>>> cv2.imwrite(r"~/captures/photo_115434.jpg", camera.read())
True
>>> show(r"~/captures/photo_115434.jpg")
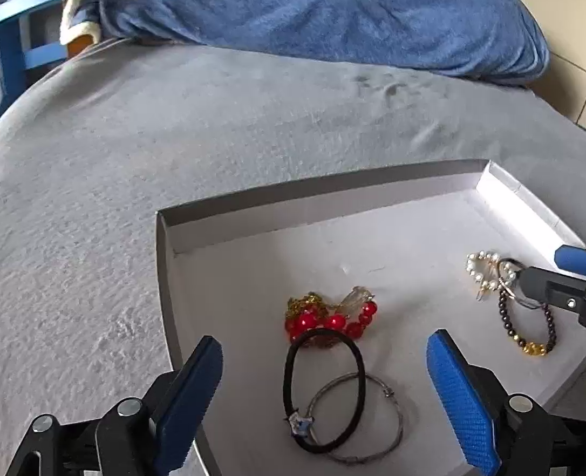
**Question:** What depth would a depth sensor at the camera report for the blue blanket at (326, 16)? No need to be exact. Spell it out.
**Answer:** six hundred ninety millimetres

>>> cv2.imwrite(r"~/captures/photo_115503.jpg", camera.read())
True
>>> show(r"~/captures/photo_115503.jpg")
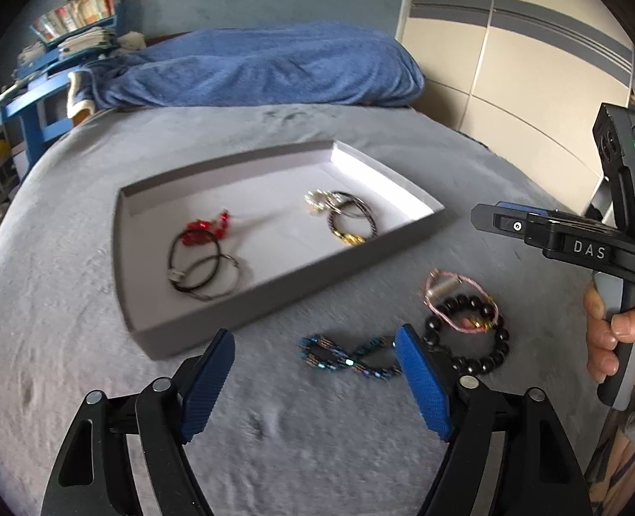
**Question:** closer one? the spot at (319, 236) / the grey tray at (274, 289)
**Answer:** the grey tray at (274, 289)

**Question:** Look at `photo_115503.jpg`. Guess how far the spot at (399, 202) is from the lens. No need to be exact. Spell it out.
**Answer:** two hundred ninety-seven millimetres

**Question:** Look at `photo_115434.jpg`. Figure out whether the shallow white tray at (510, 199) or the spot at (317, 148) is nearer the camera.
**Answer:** the shallow white tray at (510, 199)

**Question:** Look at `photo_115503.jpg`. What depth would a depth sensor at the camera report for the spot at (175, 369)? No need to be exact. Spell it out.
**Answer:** one hundred thirty-two millimetres

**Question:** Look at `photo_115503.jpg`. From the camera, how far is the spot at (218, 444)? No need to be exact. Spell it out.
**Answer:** one hundred six millimetres

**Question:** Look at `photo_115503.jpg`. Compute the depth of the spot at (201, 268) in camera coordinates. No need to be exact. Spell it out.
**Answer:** one hundred ninety-three millimetres

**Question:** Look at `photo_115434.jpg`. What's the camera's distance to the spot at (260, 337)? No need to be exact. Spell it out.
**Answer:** one hundred seventy millimetres

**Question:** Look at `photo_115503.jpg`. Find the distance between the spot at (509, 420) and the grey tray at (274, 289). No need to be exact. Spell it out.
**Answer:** one hundred thirty-eight millimetres

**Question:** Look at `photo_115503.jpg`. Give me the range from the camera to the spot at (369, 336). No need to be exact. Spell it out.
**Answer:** one hundred seventy millimetres

